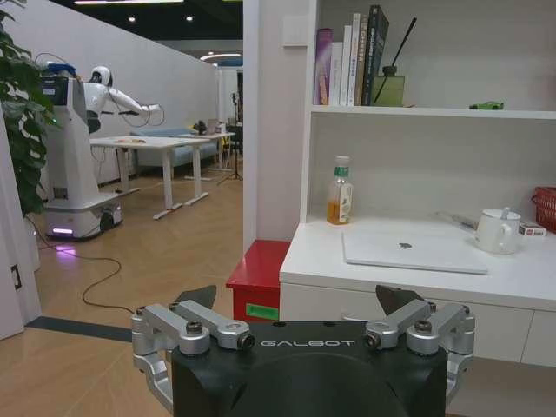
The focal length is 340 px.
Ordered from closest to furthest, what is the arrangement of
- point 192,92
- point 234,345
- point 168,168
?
point 234,345 → point 168,168 → point 192,92

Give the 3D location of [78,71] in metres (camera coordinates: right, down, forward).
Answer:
(-2.455, -1.738, 4.140)

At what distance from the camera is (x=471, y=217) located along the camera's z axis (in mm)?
1155

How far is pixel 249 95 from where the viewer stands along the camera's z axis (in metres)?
1.179

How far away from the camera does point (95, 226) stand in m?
2.921

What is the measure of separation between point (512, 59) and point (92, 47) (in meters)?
4.839

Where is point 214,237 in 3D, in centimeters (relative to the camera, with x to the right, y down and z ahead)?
(-57.2, 21.1, 300.1)

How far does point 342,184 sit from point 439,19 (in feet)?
1.943

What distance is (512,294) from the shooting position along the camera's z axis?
660 millimetres

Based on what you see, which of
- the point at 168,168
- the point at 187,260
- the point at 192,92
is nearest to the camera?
the point at 187,260

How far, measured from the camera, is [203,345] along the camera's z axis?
0.420 ft

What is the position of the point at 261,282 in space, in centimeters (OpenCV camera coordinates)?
(-5.3, 20.1, 99.3)

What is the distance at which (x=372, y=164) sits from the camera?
118.8 cm

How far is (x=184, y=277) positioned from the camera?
228.6 centimetres

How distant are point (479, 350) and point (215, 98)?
6556mm

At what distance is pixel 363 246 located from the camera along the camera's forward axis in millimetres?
851

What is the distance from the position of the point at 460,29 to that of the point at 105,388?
1.804 meters

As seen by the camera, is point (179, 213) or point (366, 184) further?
point (179, 213)

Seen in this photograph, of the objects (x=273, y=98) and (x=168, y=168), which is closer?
(x=273, y=98)

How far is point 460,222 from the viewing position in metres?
1.045

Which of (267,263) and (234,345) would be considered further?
(267,263)

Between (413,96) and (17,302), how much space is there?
1.965m

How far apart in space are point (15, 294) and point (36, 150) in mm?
1027
